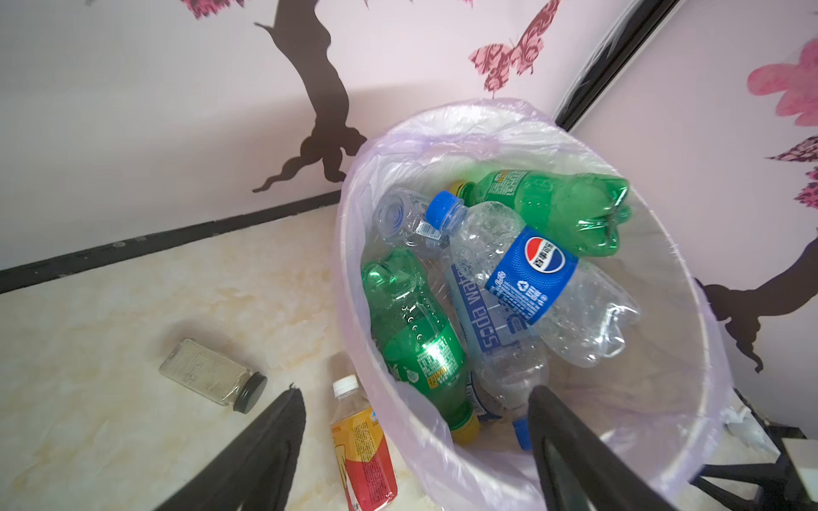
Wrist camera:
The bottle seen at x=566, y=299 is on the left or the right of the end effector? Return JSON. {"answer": "right"}
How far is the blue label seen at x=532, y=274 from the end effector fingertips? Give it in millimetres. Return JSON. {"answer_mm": 137}
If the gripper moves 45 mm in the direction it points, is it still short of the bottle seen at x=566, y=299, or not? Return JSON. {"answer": true}
